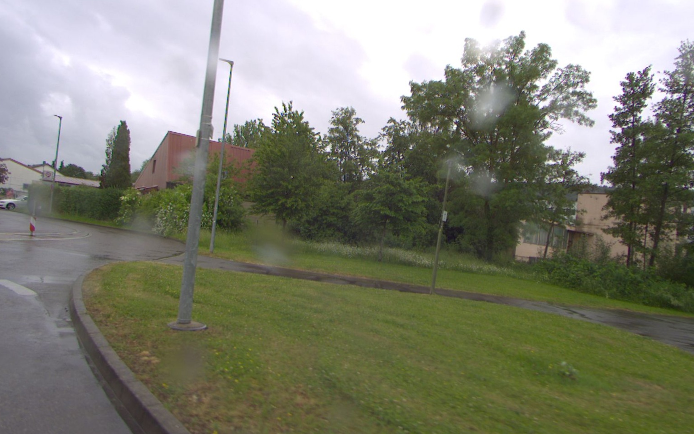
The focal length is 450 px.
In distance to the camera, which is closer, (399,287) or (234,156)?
(399,287)

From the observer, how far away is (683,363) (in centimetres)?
801

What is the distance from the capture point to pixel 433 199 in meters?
40.8

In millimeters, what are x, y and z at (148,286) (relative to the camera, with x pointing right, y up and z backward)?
(-3623, -1224, -8163)

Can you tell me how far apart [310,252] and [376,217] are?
158 inches

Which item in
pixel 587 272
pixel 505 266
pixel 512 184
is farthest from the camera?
pixel 505 266

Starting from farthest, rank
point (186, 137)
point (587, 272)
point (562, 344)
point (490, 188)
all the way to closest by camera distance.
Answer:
1. point (186, 137)
2. point (490, 188)
3. point (587, 272)
4. point (562, 344)

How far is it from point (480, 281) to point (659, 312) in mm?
7176

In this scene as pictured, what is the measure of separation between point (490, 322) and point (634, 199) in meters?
17.9

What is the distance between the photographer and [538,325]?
10001mm

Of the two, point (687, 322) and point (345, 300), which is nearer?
point (345, 300)

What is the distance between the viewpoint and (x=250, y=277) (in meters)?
12.4

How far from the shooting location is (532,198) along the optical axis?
26.8m

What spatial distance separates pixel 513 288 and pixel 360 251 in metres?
9.34

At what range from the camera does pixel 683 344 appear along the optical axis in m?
10.7

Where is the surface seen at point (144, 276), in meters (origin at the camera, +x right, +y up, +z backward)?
(-4.34, -1.22, -9.59)

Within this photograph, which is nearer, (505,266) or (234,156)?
(505,266)

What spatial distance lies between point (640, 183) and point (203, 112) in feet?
84.9

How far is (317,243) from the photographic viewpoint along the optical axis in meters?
29.9

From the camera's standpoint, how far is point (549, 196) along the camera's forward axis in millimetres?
31781

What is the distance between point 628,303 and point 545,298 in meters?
5.05

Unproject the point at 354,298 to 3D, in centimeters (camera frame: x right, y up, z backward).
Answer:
(16, -183, -1033)

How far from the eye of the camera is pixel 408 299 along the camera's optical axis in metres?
11.7
